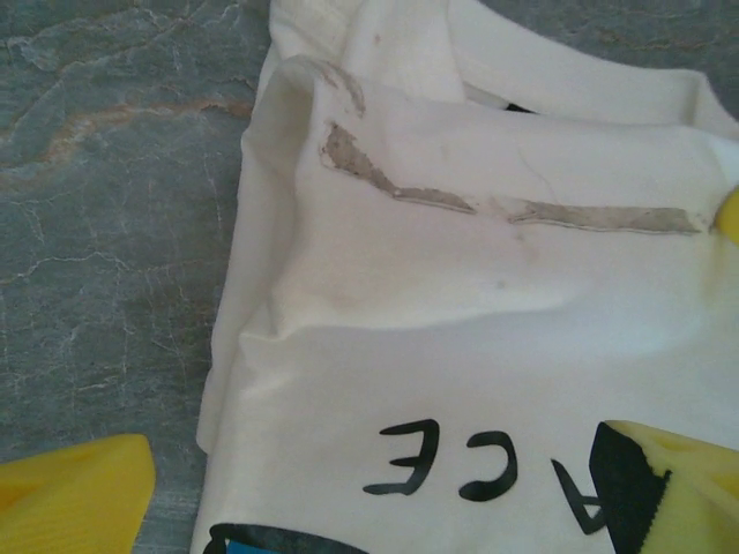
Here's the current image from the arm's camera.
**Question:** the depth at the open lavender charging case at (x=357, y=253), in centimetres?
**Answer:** not in frame

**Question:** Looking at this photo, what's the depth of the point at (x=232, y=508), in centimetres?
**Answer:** about 13.9 centimeters

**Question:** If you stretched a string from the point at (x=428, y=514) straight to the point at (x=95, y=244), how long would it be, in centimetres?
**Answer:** about 14.2 centimeters

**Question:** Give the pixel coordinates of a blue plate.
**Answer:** no blue plate in this image

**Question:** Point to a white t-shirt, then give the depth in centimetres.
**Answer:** (x=462, y=324), 14.3 centimeters

